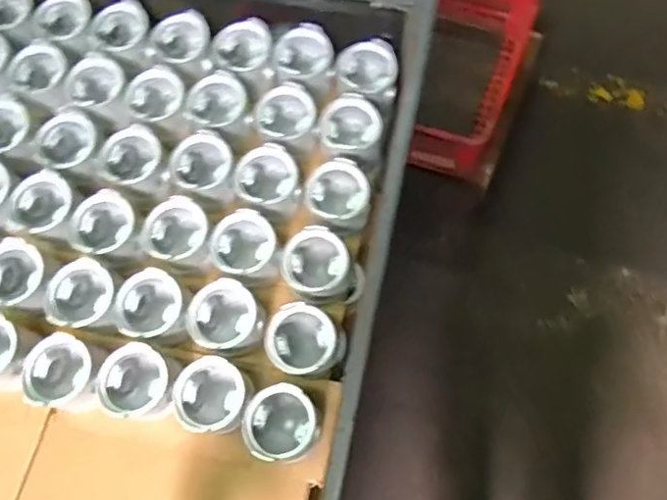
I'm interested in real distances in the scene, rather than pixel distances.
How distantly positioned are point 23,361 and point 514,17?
1132 millimetres

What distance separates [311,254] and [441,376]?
0.581 metres

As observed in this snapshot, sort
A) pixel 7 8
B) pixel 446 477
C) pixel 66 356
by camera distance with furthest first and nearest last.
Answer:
pixel 446 477 → pixel 7 8 → pixel 66 356

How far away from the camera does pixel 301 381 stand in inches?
28.99

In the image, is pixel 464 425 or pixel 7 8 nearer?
pixel 7 8

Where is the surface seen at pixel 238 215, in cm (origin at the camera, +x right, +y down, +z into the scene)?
(-12.2, -4.5, 74.0)

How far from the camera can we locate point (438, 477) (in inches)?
45.53

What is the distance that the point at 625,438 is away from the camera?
117.7cm

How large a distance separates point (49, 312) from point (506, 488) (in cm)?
92.2

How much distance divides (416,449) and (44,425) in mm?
710

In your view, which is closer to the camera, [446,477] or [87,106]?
[87,106]

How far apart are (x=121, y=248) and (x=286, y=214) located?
22.6 cm

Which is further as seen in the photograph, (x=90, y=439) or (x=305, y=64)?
(x=305, y=64)

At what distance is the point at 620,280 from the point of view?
4.110 ft

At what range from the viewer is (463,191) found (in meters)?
1.359

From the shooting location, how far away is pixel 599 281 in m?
1.256

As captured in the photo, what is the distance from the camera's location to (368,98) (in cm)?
79.3

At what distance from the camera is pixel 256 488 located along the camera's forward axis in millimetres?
718

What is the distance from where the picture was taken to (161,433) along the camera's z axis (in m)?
0.750

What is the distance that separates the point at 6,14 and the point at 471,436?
3.751ft

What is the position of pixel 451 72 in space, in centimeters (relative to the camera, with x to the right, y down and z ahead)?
(29.0, -43.4, 135.8)

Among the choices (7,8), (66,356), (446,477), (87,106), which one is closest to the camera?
(66,356)

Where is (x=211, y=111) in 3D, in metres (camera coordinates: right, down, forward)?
(-0.180, -0.206, 0.850)
